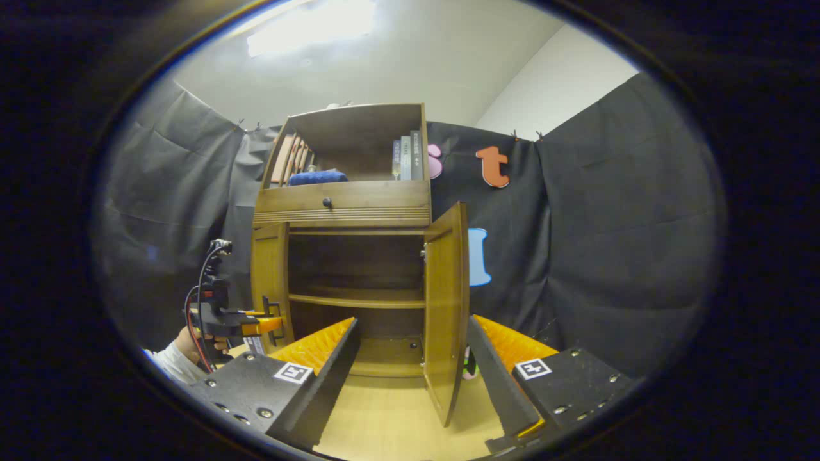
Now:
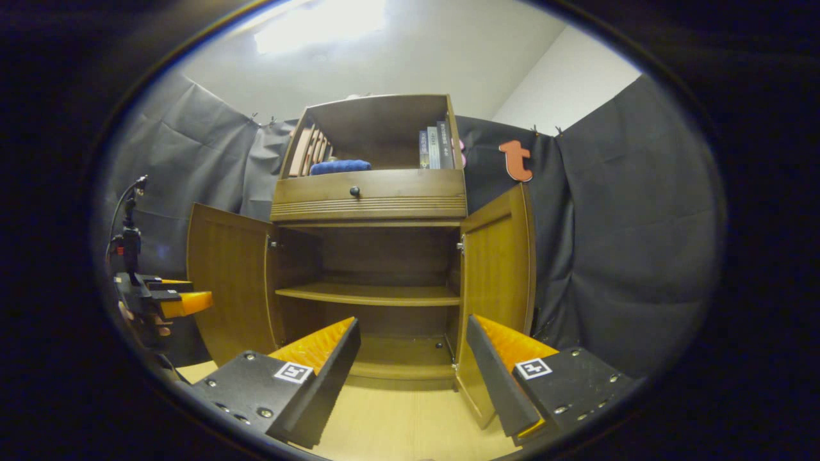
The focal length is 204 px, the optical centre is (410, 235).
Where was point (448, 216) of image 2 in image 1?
[413, 226]
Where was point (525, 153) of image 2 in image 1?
[503, 159]
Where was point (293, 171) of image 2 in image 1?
[275, 178]
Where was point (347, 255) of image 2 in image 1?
[326, 259]
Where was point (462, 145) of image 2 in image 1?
[439, 151]
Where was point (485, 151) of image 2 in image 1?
[462, 157]
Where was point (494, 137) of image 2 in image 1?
[472, 143]
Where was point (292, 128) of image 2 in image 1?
[276, 135]
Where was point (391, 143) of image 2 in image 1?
[369, 151]
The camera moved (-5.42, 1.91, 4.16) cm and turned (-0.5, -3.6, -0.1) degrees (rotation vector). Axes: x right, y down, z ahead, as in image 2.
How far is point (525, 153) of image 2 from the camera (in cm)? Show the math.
Match in image 1: (503, 159)
Lens distortion: too large to triangulate
Estimated depth: about 96.6 cm
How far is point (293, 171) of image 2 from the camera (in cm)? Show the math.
Match in image 1: (275, 178)
Lens distortion: too large to triangulate
Estimated depth: about 75.7 cm
